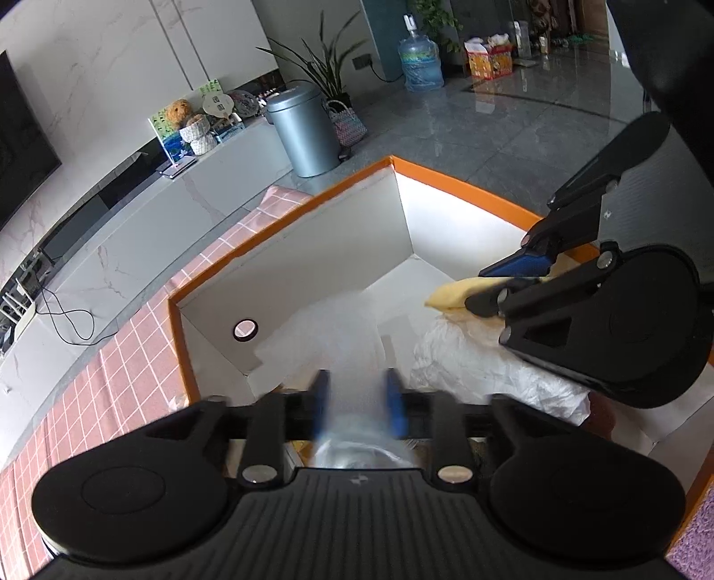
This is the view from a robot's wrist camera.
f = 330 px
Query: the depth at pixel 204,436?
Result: 2.8 inches.
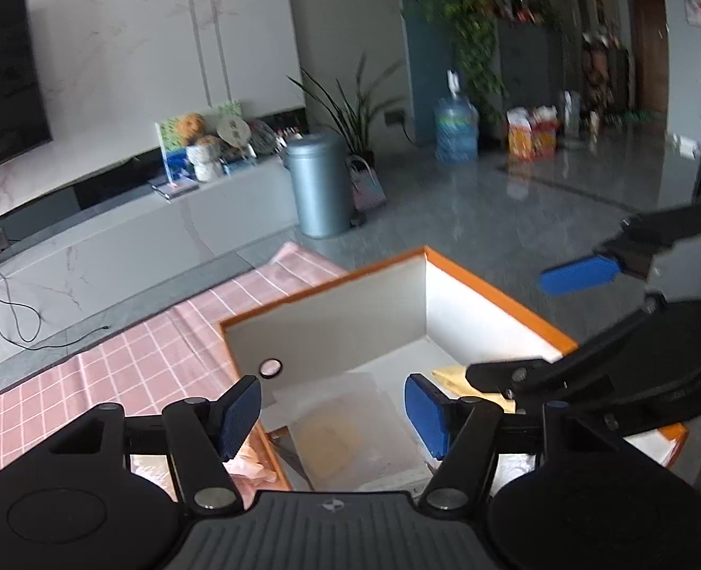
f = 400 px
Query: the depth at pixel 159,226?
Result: 53.9 inches.
